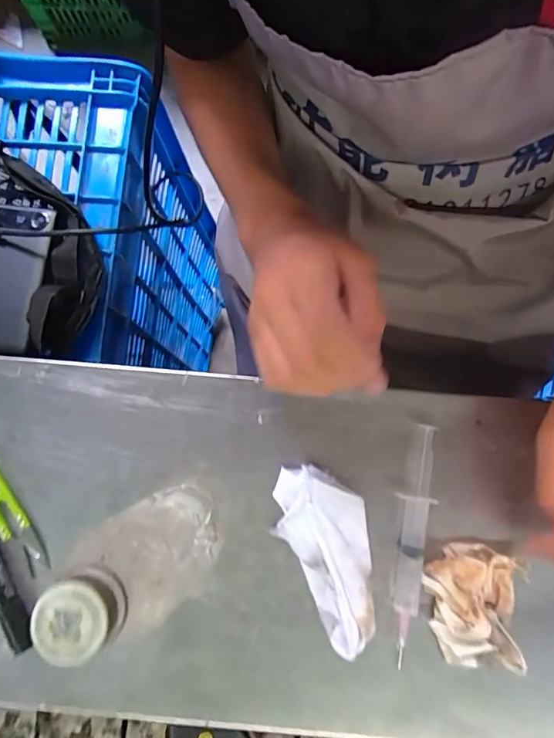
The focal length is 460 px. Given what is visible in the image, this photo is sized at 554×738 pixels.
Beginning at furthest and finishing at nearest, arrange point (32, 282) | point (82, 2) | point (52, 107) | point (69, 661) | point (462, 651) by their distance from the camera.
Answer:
point (82, 2) > point (52, 107) > point (32, 282) > point (462, 651) > point (69, 661)

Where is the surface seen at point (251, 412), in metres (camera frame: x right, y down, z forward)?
(-0.020, 0.033, 0.352)

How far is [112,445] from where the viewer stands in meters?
0.349

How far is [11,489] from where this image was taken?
1.117 ft

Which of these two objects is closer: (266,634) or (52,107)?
(266,634)

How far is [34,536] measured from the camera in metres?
0.336

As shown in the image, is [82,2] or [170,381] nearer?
[170,381]

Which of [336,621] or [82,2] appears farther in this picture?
[82,2]

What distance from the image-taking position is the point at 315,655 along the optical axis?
0.325 m

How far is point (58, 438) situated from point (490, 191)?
1.307 feet

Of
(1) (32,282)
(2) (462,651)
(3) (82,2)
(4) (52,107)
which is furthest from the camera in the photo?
(3) (82,2)

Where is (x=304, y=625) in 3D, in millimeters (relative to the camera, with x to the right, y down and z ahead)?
(20, 184, 329)

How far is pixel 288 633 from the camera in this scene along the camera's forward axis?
327 mm

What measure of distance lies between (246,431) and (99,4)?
1201 mm

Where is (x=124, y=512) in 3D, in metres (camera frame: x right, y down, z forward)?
(-0.112, 0.106, 0.338)

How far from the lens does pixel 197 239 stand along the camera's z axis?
82.5cm

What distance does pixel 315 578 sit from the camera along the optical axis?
1.082 feet

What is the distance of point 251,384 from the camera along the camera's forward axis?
1.157 feet

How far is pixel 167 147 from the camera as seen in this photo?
0.588m

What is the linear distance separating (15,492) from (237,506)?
0.165 metres

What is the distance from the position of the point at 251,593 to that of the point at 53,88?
21.74 inches

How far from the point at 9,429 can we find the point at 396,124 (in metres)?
0.344

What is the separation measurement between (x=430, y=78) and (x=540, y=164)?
20.2 cm
